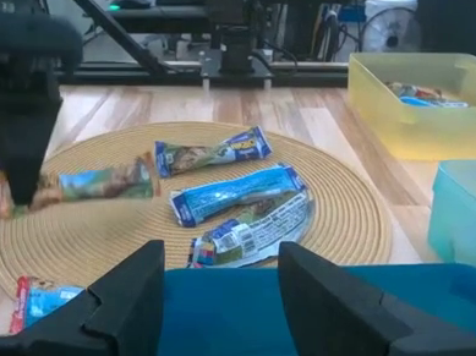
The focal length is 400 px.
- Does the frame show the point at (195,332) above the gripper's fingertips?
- no
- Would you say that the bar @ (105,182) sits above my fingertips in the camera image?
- yes
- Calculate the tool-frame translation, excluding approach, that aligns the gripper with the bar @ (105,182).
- 7.9cm to the left, 6.0cm down
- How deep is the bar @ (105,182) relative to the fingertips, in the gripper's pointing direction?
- 21.9cm
